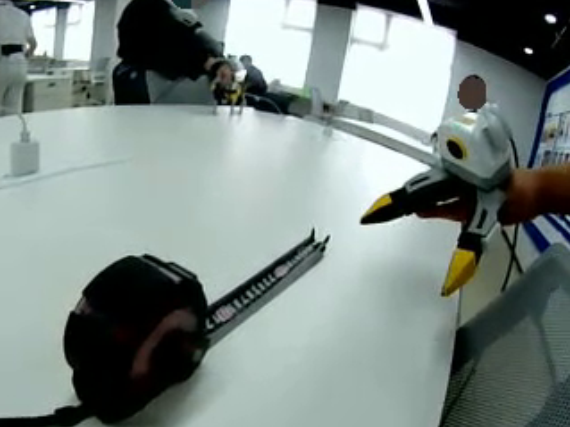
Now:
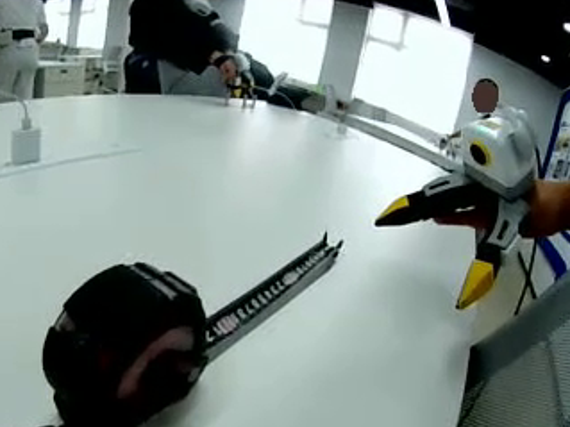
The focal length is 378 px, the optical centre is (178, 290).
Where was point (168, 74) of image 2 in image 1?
[156, 84]
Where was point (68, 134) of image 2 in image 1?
[65, 146]
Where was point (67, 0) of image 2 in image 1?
[52, 13]
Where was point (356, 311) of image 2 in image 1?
[345, 300]
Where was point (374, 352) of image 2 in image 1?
[363, 336]
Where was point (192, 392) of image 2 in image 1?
[196, 372]
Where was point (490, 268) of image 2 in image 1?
[472, 256]
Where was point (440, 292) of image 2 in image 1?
[425, 280]
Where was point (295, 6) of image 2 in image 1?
[279, 11]
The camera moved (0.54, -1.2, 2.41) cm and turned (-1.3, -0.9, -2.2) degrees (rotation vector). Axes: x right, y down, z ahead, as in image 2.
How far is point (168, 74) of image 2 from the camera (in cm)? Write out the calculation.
Match in image 1: (156, 84)
Lens distortion: too large to triangulate
Depth by eye ≈ 135.6 cm
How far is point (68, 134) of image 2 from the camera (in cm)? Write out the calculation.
Match in image 1: (65, 146)
Lens distortion: too large to triangulate
Depth by eye ≈ 68.3 cm
